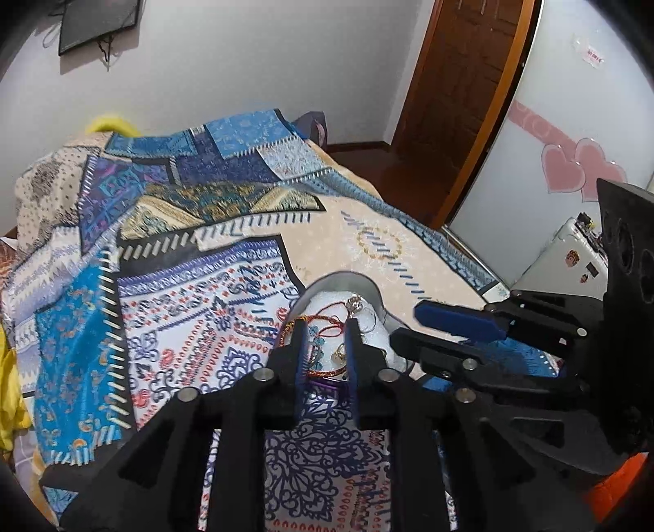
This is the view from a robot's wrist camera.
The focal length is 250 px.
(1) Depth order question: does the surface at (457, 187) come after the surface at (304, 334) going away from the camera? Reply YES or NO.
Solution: YES
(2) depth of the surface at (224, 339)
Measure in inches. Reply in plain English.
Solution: It's 7.0 inches away.
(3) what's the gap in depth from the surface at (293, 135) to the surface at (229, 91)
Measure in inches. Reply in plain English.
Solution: That's about 16.9 inches.
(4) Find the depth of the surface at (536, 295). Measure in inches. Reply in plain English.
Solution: Maybe 4.8 inches.
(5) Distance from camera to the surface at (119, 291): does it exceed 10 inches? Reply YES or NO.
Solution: NO
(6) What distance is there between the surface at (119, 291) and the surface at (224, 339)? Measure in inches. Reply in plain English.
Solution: 4.2 inches
